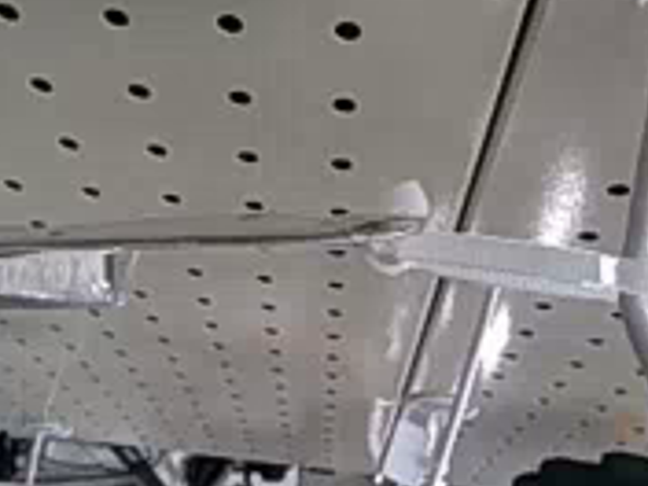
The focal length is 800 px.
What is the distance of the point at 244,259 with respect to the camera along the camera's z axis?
31.1 cm

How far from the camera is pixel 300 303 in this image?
13.46 inches

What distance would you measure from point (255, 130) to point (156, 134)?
0.032 metres

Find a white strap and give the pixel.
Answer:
(509, 263)

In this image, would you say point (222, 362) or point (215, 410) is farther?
point (215, 410)

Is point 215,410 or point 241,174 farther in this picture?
point 215,410

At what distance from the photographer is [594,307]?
0.315 m

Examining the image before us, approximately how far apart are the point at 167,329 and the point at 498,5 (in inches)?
9.86

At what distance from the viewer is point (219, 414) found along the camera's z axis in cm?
51.9

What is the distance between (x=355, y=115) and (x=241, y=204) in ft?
0.210

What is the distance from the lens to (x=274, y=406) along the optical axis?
0.487 m

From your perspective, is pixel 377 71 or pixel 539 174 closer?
pixel 377 71

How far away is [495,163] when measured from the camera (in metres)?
0.241

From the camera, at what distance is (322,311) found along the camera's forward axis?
34.7 cm

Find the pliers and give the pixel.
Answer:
(108, 230)

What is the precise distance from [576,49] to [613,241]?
90 millimetres

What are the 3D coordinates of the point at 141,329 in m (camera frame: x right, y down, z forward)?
(-0.091, 0.043, 0.391)

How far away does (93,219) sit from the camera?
29.2 centimetres

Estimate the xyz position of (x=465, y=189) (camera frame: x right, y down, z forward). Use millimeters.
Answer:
(44, -17, 257)
